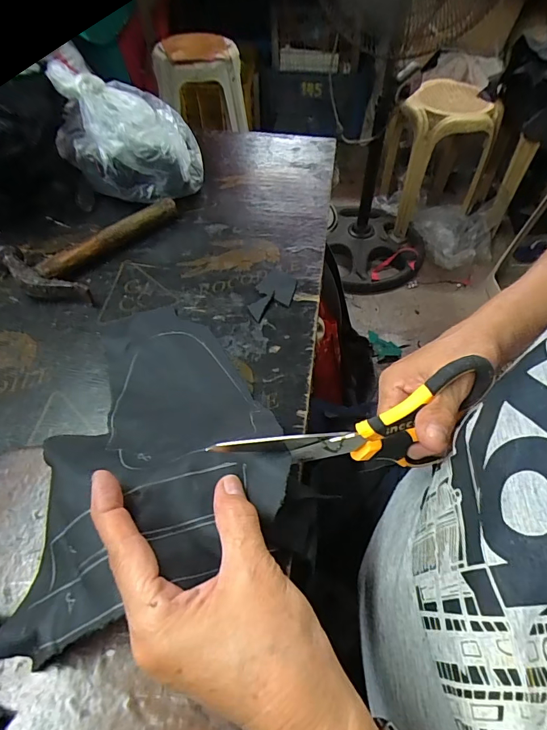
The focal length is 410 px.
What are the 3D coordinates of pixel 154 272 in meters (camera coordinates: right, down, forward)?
(-0.126, -0.098, 0.433)

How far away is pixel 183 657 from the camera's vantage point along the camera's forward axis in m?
0.17

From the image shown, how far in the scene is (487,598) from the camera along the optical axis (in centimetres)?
19.4

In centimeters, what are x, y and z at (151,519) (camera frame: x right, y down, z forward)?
(-6.7, 8.5, 22.6)

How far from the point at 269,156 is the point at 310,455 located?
1.552 feet

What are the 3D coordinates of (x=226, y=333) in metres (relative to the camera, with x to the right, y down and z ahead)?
(-0.044, -0.029, 0.383)

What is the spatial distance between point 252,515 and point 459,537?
11.0cm

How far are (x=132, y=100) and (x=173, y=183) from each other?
0.11m

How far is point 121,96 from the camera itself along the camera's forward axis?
481 mm

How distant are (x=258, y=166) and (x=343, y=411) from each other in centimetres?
35.4

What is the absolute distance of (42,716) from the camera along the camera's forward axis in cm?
20.6

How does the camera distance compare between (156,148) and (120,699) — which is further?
(156,148)

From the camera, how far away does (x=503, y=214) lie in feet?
4.85

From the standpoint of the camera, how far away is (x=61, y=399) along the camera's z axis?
34.0 centimetres

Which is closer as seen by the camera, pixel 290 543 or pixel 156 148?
pixel 290 543

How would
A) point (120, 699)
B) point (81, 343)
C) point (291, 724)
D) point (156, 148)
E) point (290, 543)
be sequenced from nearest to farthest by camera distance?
point (291, 724) → point (120, 699) → point (290, 543) → point (81, 343) → point (156, 148)

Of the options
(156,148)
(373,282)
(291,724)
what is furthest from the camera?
(373,282)

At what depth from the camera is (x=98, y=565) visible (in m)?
0.21

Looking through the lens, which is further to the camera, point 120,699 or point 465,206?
point 465,206

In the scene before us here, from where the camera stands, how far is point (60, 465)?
0.26 metres

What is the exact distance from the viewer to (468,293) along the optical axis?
141.4cm

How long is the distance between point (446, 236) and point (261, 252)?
4.073ft

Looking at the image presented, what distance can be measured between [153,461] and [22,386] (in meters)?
0.17
